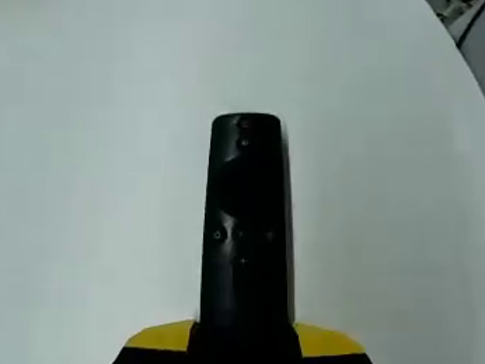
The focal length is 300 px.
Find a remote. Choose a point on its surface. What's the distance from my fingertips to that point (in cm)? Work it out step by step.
Where the fingertips would meet: pixel (241, 292), depth ≈ 12.4 cm
Remote: pixel (243, 263), depth ≈ 11.4 cm
Ahead = object depth − fingertip depth = 11.4 − 12.4 = -1.0 cm
Right of the fingertips ≈ 0.1 cm
Down from the fingertips ≈ -1.6 cm
Total distance = √(ahead² + right² + down²) = √((-1.0)² + 0.1² + (-1.6)²) = 1.9 cm
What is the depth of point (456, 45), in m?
0.217
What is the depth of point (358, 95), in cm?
17.9
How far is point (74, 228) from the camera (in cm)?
14.1
